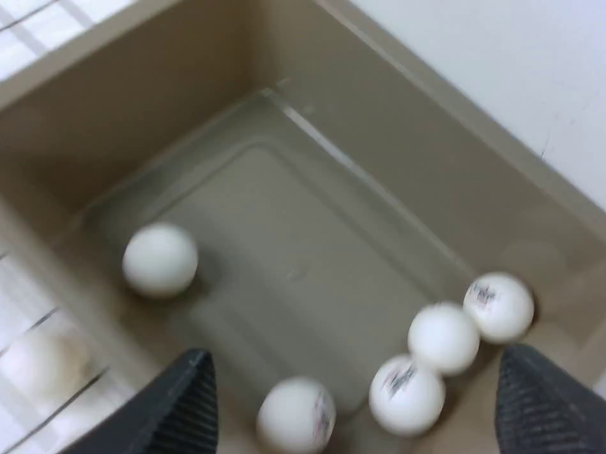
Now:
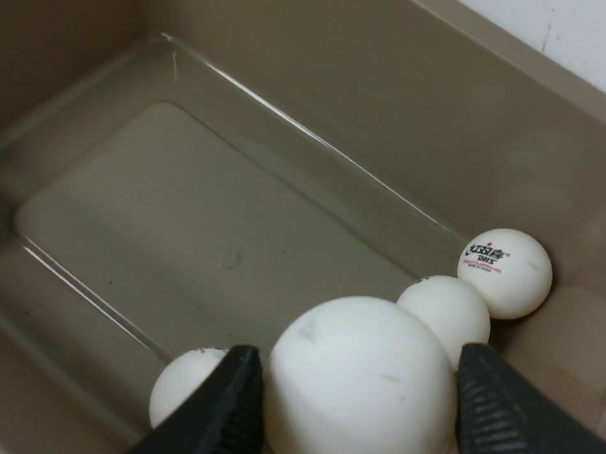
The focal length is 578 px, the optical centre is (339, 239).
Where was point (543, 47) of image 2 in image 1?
[542, 153]
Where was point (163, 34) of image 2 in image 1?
[264, 90]
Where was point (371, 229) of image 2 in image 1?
[404, 259]
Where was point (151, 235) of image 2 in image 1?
[244, 248]
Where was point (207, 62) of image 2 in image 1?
[295, 114]
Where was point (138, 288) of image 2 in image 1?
[233, 287]
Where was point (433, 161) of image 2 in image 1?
[456, 215]
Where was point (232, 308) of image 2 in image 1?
[296, 308]
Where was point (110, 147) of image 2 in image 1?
[220, 179]
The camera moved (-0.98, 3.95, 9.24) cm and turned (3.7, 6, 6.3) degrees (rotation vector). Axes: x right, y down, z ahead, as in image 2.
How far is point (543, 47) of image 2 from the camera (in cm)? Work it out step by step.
In image 1: (542, 153)
Lens distortion: small
Corrected for the turn = (542, 153) rotated by (-3.7, -6, -6.3) degrees = (467, 175)
Shift in y = 175 - 47 = 128 px
Pixels from centre = 175 - 239 = -64 px
Depth = (focal length * move down - pixels from centre * move ahead) / shift = (578 * 3.95 - (-64) * 9.24) / 128 = (2283.1 - (-591.36)) / 128 = 2874.46 / 128 = 22.5 cm
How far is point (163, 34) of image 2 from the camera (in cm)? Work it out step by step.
In image 1: (264, 90)
Lens distortion: small
Corrected for the turn = (264, 90) rotated by (-3.7, -6, -6.3) degrees = (189, 139)
Shift in y = 139 - 34 = 105 px
Pixels from centre = 139 - 239 = -100 px
Depth = (focal length * move down - pixels from centre * move ahead) / shift = (578 * 3.95 - (-100) * 9.24) / 105 = (2283.1 - (-924)) / 105 = 3207.1 / 105 = 30.5 cm
